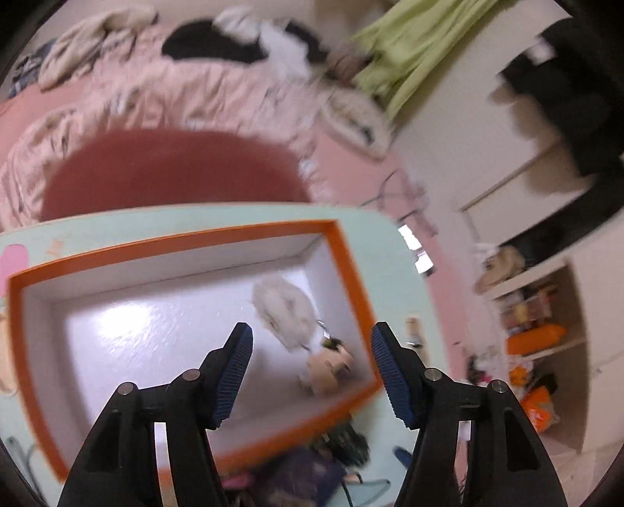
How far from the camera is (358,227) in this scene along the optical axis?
0.279 m

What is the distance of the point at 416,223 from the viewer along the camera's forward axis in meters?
0.715

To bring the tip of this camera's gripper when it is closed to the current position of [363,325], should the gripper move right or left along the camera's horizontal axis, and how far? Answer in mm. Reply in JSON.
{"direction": "right", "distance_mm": 36}

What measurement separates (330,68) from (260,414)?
1205 millimetres

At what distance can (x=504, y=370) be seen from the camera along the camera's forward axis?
1.726 feet

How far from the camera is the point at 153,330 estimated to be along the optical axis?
147 mm

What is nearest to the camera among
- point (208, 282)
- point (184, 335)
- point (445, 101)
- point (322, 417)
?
point (322, 417)

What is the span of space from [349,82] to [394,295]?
98.4cm

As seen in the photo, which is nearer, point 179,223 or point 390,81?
point 179,223

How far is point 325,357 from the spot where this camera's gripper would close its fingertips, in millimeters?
60

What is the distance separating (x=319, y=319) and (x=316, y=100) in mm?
772

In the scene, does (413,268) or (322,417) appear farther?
(413,268)

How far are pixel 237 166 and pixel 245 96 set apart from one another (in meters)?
0.234

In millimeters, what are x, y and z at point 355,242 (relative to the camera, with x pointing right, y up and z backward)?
(49, 27, -267)

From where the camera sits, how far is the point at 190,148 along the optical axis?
0.226 m

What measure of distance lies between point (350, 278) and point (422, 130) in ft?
2.868

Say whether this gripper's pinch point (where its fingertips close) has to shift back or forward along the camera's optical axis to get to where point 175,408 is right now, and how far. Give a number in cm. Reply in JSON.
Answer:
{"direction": "back", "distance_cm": 7.8}

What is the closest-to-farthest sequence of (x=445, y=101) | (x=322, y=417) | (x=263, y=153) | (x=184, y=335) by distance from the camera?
(x=322, y=417) → (x=184, y=335) → (x=263, y=153) → (x=445, y=101)

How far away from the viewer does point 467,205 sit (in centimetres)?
66.8

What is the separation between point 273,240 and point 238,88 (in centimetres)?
38.1

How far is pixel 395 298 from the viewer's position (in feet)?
0.867

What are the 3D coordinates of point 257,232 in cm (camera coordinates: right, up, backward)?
(-3.5, 2.2, -15.3)

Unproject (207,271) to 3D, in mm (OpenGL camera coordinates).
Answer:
(-83, -4, -180)

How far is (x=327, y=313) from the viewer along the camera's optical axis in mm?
199

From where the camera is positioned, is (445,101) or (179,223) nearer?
(179,223)

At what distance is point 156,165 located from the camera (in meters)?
0.201

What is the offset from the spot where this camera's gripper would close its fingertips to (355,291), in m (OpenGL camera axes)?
(0.031, 0.017, -0.037)
